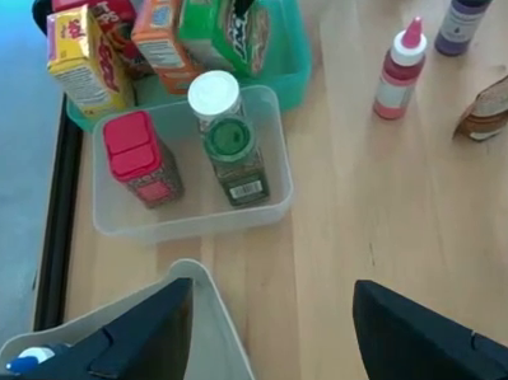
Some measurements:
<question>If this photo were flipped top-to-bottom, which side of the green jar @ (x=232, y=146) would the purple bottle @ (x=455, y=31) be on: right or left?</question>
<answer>Right.</answer>
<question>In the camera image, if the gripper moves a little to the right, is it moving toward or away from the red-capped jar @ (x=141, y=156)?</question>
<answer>Away from.</answer>
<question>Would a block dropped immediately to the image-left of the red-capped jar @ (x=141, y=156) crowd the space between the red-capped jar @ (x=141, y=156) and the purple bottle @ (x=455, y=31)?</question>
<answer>No.</answer>
